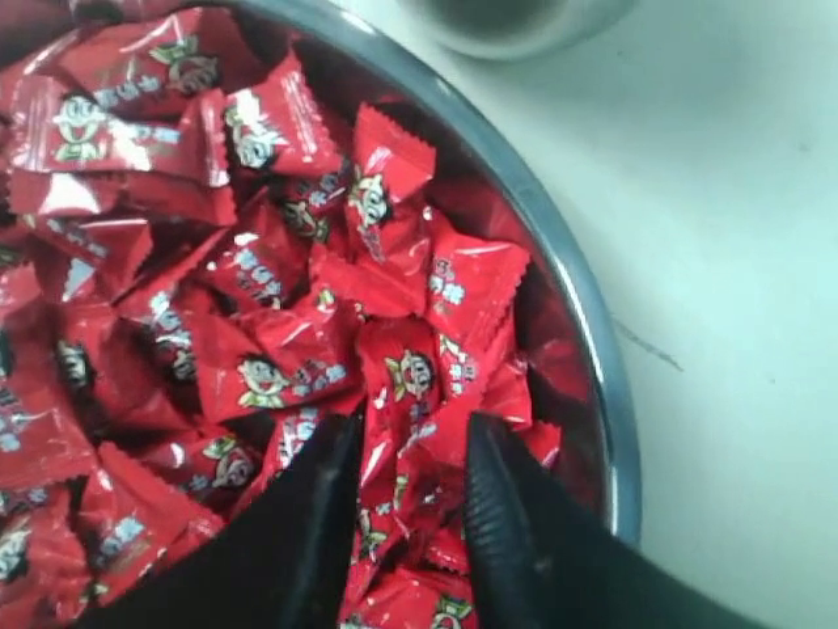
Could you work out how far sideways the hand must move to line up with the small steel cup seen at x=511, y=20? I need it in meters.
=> right by 0.021 meters
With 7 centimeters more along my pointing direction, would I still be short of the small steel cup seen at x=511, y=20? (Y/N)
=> N
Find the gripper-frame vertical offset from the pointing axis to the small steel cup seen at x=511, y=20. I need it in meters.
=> up by 0.077 meters
